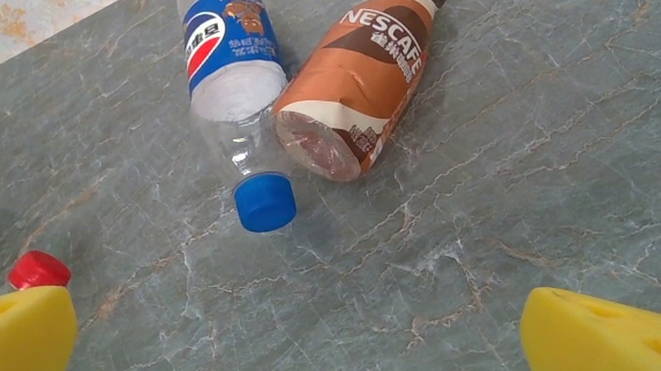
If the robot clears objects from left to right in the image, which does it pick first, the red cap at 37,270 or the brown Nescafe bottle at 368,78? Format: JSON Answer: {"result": "the red cap"}
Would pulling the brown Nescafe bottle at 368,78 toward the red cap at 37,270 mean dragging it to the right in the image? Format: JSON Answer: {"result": "no"}
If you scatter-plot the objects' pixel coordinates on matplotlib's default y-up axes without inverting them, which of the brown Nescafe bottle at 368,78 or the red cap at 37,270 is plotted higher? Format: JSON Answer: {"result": "the red cap"}
